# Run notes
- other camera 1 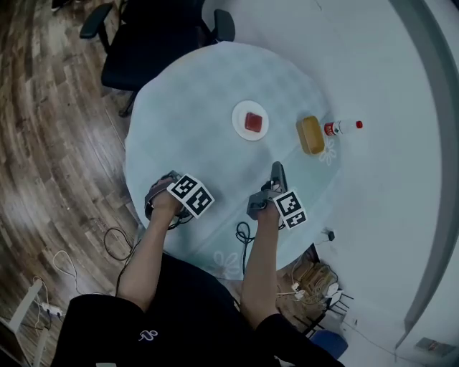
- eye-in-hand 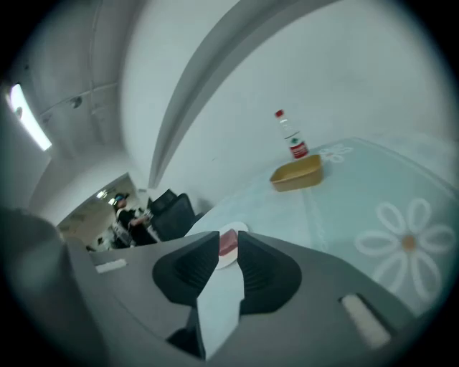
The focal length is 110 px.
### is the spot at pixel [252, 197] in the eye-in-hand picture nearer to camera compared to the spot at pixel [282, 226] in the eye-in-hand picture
No.

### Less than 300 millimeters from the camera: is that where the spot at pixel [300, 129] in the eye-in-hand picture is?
No.

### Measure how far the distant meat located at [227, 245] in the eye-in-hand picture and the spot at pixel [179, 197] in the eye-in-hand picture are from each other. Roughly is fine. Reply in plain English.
That's roughly 1013 millimeters.

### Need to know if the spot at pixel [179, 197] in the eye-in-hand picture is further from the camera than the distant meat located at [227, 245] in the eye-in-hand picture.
Yes.

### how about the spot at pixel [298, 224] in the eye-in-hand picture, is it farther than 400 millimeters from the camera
No.

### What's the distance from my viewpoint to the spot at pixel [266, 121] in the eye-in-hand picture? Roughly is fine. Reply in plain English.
It's roughly 523 millimeters from the lens.

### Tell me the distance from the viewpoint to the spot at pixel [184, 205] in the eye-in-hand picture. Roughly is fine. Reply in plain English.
Around 1064 millimeters.

